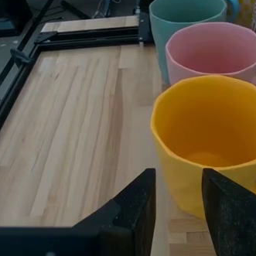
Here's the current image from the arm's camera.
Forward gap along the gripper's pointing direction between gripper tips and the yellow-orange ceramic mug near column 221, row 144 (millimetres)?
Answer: 124
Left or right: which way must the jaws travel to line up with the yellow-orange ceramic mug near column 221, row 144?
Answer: right
